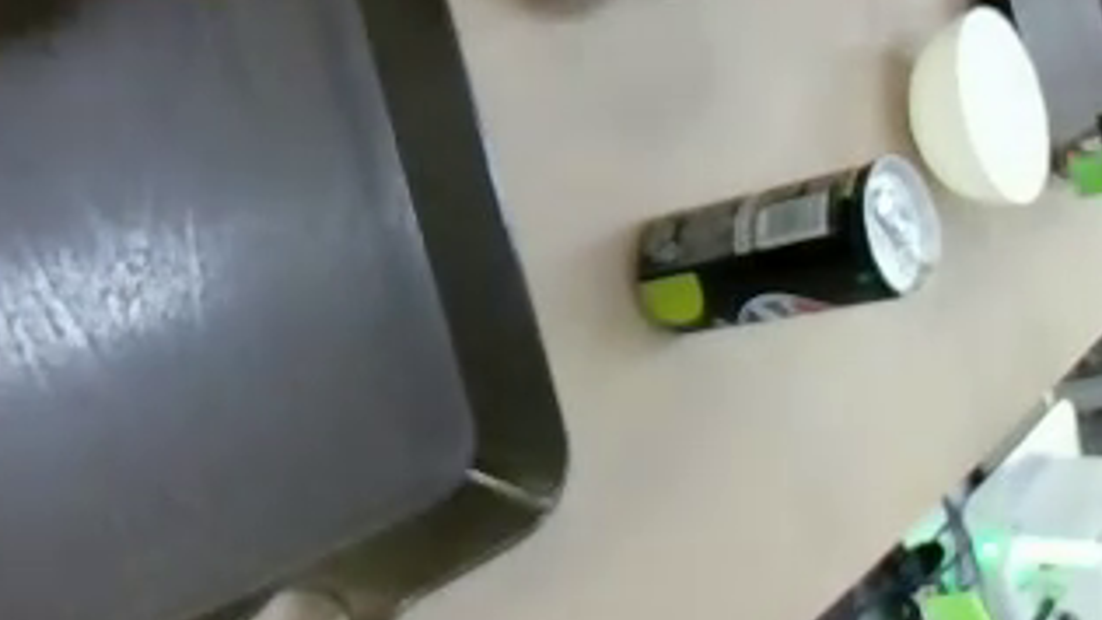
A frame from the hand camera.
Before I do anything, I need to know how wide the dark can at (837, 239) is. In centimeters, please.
4.8 centimeters
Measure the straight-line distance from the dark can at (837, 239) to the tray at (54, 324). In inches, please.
10.4 inches
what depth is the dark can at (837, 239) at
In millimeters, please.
436 millimeters
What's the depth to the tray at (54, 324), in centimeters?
36.1 centimeters
